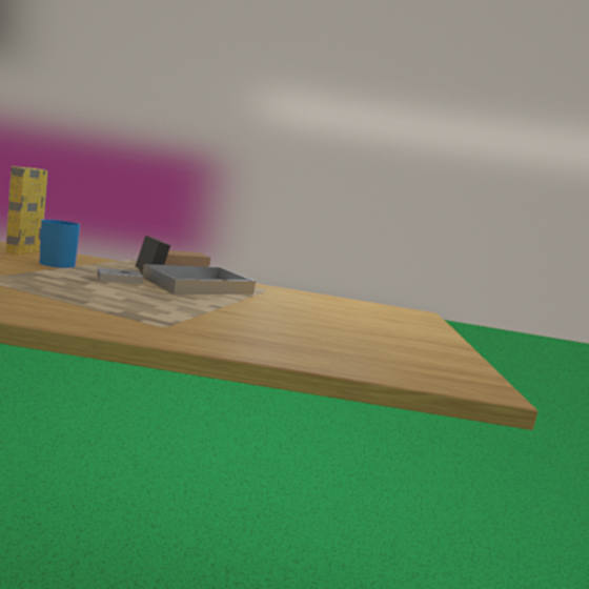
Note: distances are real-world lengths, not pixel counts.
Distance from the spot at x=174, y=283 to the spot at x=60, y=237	25.5 centimeters
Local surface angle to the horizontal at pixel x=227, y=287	90°
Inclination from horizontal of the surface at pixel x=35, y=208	90°
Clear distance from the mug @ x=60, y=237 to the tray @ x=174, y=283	13.8 centimeters
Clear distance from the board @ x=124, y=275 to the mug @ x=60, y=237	6.9 centimeters
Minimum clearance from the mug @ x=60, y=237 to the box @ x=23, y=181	6.7 centimeters
